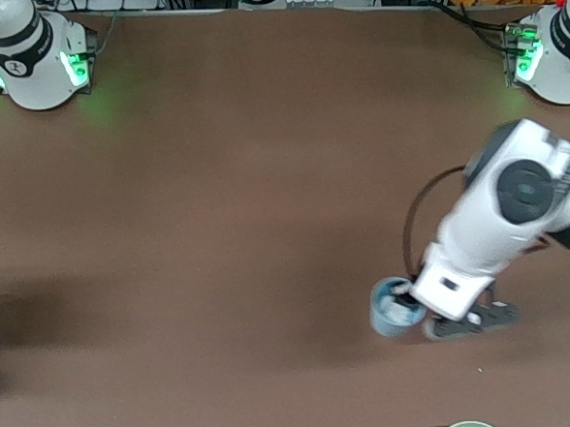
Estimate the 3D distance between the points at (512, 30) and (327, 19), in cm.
37.4
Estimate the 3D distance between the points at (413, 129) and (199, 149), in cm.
41.9
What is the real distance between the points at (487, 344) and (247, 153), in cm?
56.9
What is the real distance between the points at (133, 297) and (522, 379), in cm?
68.6
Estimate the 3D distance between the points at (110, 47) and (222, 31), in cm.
23.6
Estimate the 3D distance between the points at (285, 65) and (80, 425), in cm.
79.8
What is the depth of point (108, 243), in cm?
117.9
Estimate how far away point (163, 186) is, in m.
1.215
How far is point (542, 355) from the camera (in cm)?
108.2
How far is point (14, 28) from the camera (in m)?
1.100
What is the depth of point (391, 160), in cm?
122.4
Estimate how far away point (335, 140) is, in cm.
122.8
